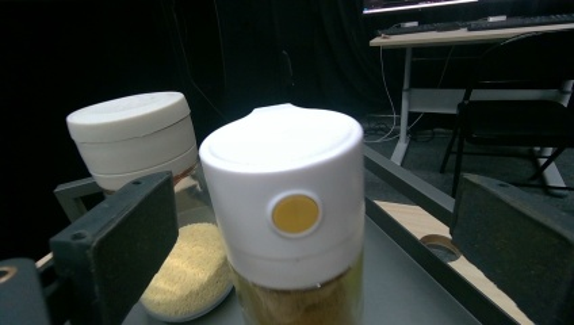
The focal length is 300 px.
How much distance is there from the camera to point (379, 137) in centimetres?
217.1

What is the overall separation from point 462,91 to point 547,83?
0.397m

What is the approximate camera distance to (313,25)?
6.751 feet

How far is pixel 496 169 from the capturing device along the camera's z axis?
1.649 m

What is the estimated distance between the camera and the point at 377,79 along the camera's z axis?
2.115 metres

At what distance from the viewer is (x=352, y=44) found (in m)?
2.057

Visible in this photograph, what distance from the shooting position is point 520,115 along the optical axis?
1273 mm

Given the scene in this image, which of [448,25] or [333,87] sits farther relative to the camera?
[333,87]

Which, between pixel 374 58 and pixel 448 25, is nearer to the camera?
pixel 448 25

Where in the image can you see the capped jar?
(291,217)

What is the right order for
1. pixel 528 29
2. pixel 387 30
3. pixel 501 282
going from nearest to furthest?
pixel 501 282 < pixel 528 29 < pixel 387 30

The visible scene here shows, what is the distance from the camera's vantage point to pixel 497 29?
52.14 inches

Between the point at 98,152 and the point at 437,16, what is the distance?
203.6 cm

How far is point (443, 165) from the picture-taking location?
1.686m

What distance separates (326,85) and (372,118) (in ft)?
1.425

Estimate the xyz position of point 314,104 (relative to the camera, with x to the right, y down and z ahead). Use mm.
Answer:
(215, -440, 2254)

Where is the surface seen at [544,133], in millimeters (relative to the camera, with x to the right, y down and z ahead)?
(993, -112, 1124)

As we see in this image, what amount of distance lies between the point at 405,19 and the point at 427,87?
17.27 inches
